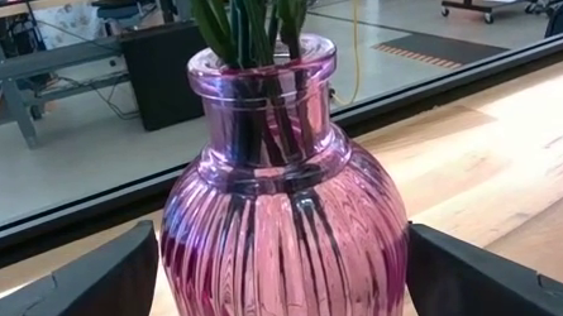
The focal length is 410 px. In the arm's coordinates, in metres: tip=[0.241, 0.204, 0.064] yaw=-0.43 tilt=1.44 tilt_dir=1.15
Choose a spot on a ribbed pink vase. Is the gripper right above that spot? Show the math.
Ribbed pink vase: at (277, 252)
Going straight down, the gripper lands at: (281, 239)
Offset right in the picture ≈ -0.002 m
Offset up in the picture ≈ -0.020 m
Picture right, in the arm's axes = (cos(yaw), sin(yaw)) = (cos(-0.43), sin(-0.43)) = (0.909, -0.417)
Picture up, in the arm's axes = (-sin(yaw), cos(yaw)) = (0.417, 0.909)
Move = offset right × picture right + offset up × picture up = -0.002 × (0.909, -0.417) + (-0.020) × (0.417, 0.909) = (-0.010, -0.017) m
New position = tip + move = (0.241, 0.204) + (-0.010, -0.017) = (0.231, 0.187) m
Distance to move = √((-0.010)² + (-0.017)²) = 0.01972 m
Lined up (within 0.02 m)? 0.01972 < 0.02, so yes
